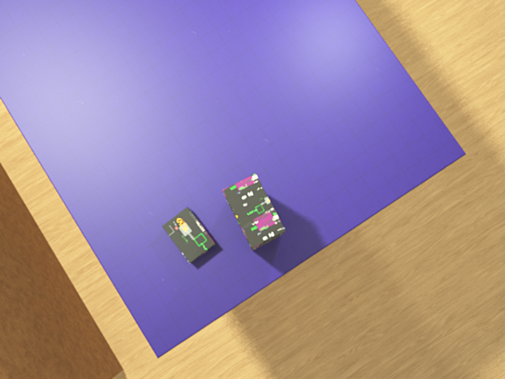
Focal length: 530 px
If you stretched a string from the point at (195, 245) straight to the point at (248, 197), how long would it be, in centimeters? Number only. 18.6
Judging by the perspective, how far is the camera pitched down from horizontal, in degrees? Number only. 82
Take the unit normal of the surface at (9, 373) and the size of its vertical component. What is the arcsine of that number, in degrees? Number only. 0
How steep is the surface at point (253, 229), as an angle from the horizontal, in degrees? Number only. 0
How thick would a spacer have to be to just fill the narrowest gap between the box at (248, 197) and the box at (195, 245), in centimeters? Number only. 5.6
